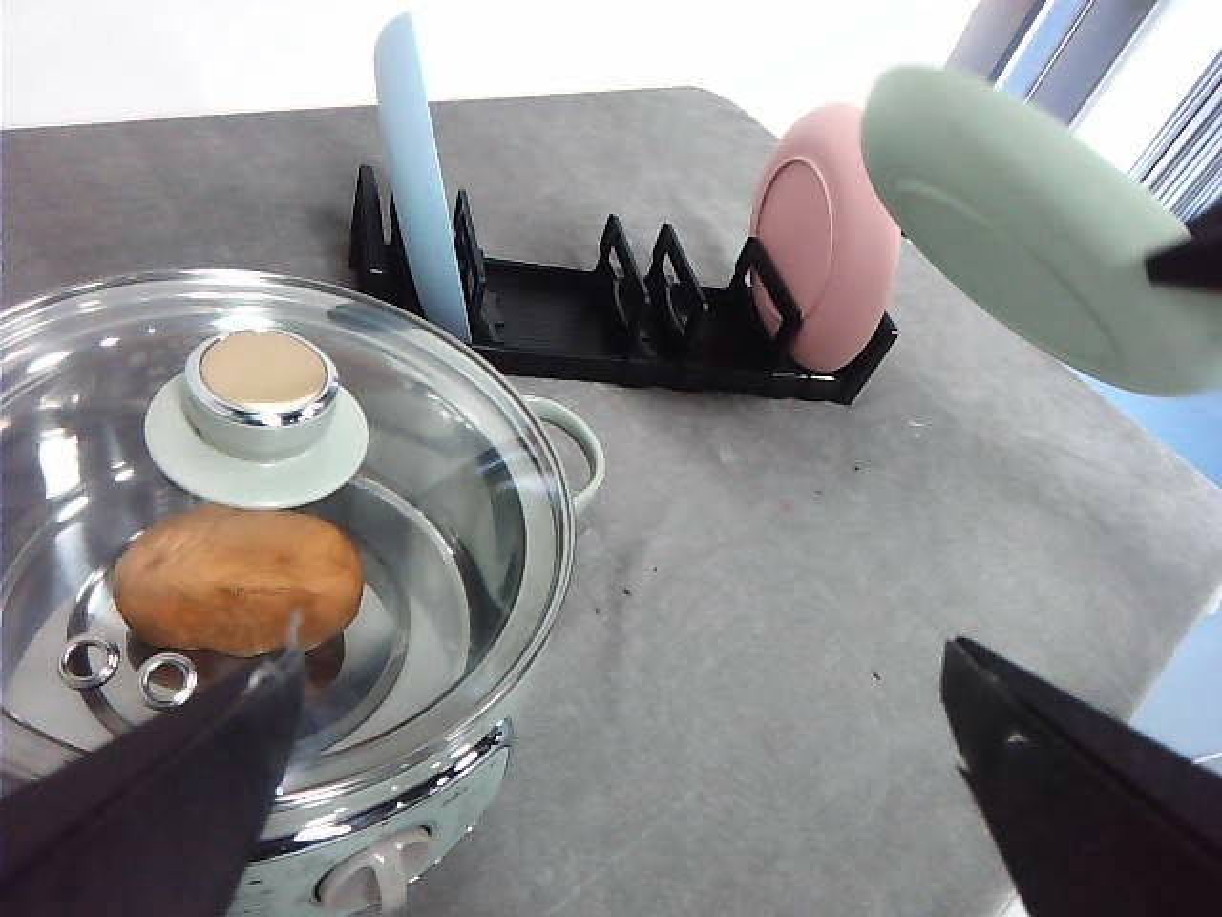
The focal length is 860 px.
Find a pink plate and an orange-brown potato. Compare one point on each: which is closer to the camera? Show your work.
Pink plate: pixel (821, 220), depth ≈ 61.9 cm
Orange-brown potato: pixel (218, 577), depth ≈ 33.6 cm
Comparison: 33.6 < 61.9
Closer to the camera: orange-brown potato
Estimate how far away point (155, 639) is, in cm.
34.7
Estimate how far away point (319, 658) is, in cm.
40.1
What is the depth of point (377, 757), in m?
0.278
